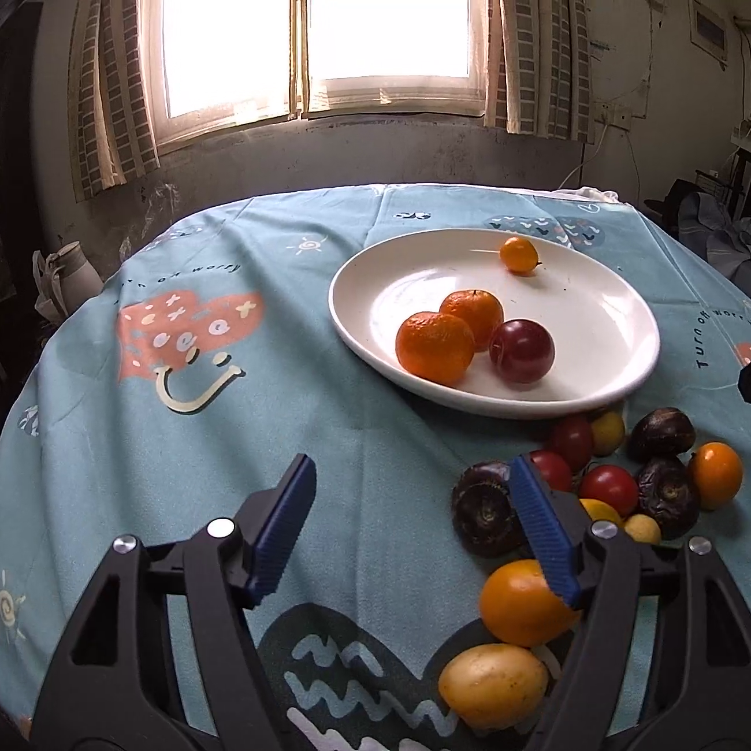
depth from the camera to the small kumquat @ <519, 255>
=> around 13 inches
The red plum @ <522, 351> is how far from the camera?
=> around 8 inches
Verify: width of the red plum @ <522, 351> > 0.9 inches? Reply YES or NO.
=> YES
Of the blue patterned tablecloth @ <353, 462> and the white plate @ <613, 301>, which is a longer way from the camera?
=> the white plate
